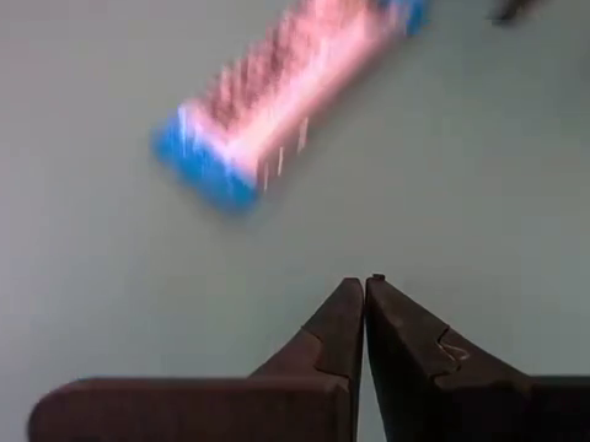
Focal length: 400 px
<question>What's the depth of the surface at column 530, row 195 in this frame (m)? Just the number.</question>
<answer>0.131</answer>
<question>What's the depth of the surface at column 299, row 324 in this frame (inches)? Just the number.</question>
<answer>4.9</answer>
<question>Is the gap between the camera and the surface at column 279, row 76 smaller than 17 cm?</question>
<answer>Yes</answer>
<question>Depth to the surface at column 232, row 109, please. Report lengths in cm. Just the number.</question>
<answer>13.2</answer>
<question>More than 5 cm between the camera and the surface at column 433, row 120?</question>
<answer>Yes</answer>
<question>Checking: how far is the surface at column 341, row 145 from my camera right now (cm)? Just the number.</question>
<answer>13.2</answer>
